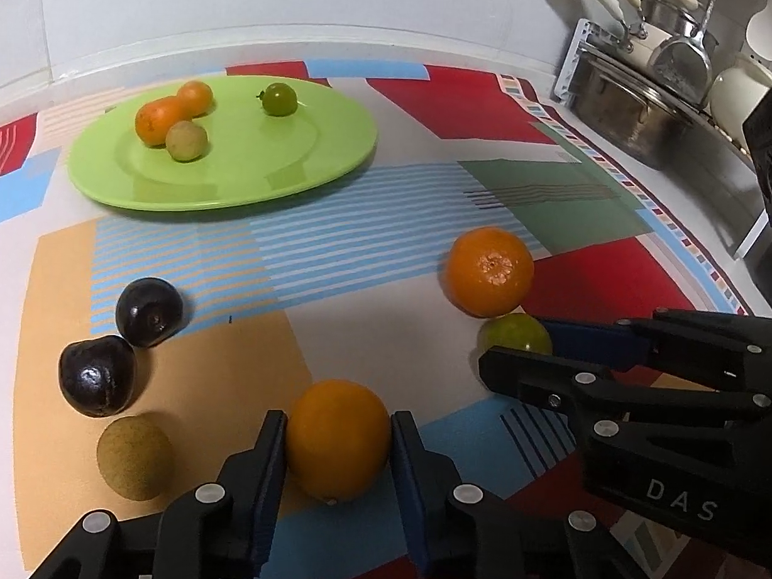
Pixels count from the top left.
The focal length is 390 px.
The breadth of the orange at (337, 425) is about 3.0 centimeters.
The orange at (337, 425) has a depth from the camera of 10.3 centimeters.
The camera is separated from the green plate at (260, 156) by 23.2 centimeters.
